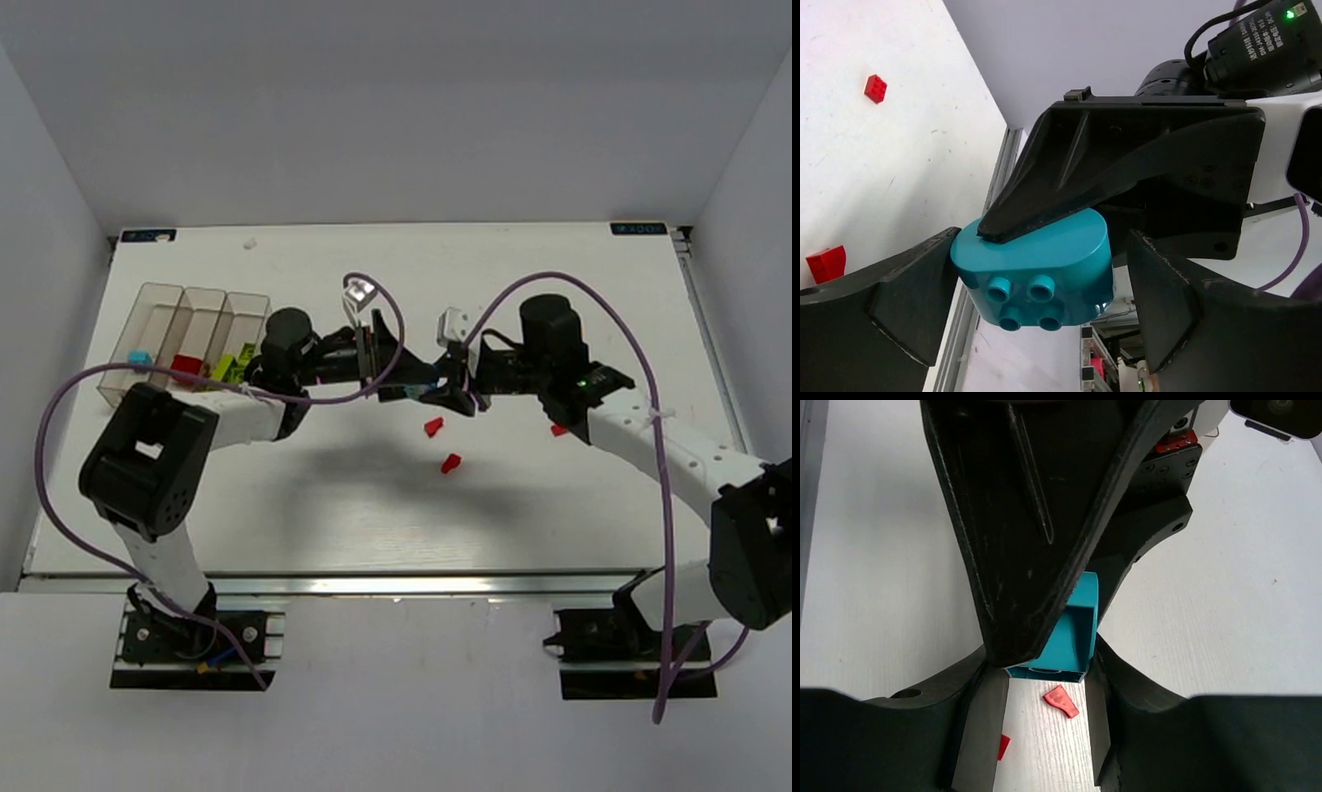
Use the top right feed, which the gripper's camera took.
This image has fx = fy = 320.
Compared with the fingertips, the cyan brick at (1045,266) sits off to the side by 2 millimeters to the right.
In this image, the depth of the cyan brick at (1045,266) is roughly 109 millimeters.
